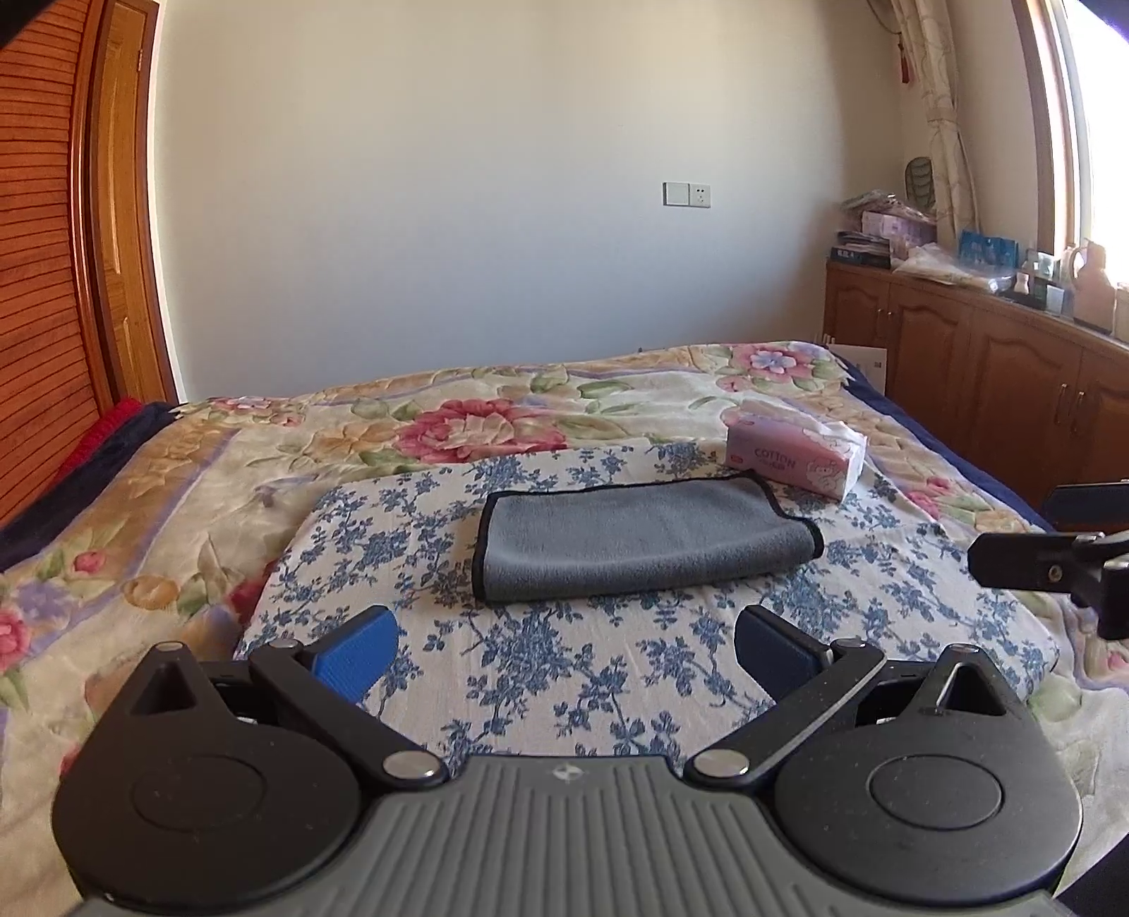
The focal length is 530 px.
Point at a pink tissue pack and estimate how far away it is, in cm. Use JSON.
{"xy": [782, 444], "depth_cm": 54.9}
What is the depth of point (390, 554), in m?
0.467
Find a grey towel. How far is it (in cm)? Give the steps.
Pixel: (633, 559)
Opposite edges: (475, 549), (813, 522)
Size in the image = sqrt((813 - 475)^2 + (549 - 522)^2) = 339 px
Physical size ≈ 28.8 cm
Depth = focal length * physical size / size in the image = 530 * 28.8 / 339 = 45.0 cm
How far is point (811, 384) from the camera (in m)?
0.944
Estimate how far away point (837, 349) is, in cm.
157.8
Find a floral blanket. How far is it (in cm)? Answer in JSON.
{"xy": [178, 549], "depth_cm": 48.6}
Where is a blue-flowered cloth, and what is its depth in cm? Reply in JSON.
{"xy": [644, 673], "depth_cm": 33.0}
